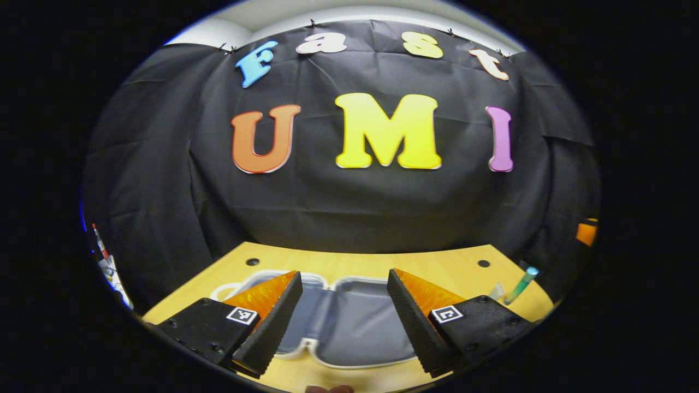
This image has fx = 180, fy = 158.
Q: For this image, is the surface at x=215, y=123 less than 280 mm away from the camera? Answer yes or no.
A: No.
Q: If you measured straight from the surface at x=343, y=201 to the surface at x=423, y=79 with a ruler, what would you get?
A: About 592 mm.
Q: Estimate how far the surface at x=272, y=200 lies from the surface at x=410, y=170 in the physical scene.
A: About 486 mm.
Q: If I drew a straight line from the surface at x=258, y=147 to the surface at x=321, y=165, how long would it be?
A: About 267 mm.
